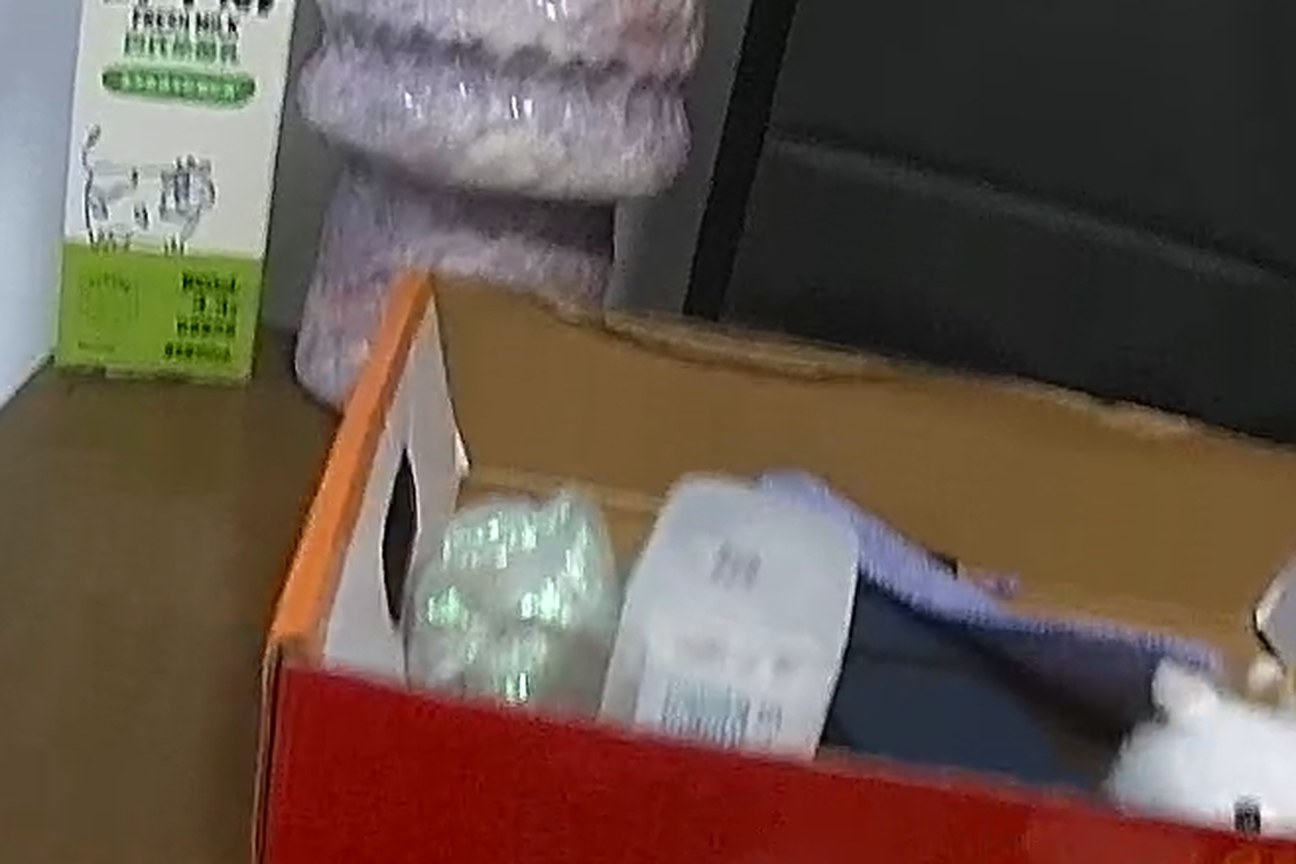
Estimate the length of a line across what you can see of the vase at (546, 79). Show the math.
Real size: about 12.2 cm
Endpoints: (317, 44), (683, 101)
Apparent size = sqrt((683 - 317)^2 + (101 - 44)^2) = 370 px
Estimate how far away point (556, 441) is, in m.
0.472
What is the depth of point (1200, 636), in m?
0.475
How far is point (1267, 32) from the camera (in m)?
0.426
